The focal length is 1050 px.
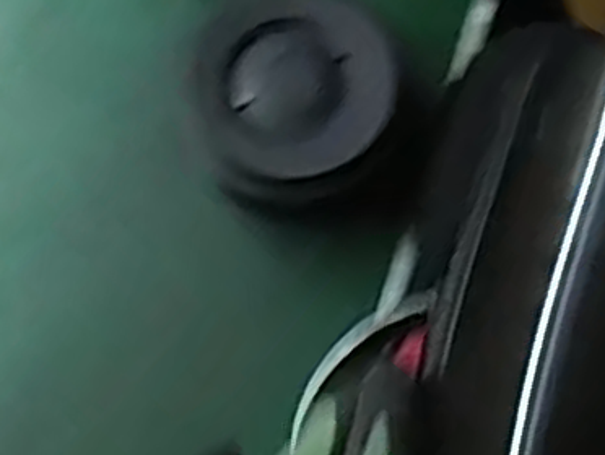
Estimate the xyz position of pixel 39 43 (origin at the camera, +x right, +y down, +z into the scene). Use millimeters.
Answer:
(-152, -106, 612)

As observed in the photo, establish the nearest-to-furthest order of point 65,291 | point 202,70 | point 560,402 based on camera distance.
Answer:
point 560,402 < point 202,70 < point 65,291

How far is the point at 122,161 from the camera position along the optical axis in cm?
61.8

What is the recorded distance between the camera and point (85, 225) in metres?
0.607

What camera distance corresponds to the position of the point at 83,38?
619 millimetres

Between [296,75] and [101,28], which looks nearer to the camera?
[296,75]

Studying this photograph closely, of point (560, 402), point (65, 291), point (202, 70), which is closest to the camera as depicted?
point (560, 402)

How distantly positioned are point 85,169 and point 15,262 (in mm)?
67

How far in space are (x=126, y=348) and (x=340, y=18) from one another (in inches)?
8.73

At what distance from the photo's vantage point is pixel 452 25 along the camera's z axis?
640 millimetres

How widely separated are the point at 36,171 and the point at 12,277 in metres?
0.063

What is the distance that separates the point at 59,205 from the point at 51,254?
29 millimetres

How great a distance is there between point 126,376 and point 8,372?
0.215 ft

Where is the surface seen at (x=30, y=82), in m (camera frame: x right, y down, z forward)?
(-0.157, -0.083, 0.608)

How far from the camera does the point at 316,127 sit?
551 millimetres

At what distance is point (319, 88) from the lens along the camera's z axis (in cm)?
55.4

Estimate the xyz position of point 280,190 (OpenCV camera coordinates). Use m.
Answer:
(-0.012, -0.019, 0.554)

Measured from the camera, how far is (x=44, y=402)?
0.578m

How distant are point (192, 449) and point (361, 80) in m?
0.230

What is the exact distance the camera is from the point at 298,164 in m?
0.547

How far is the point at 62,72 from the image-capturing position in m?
0.614

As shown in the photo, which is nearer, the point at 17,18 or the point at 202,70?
the point at 202,70

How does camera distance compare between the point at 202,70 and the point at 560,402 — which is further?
the point at 202,70
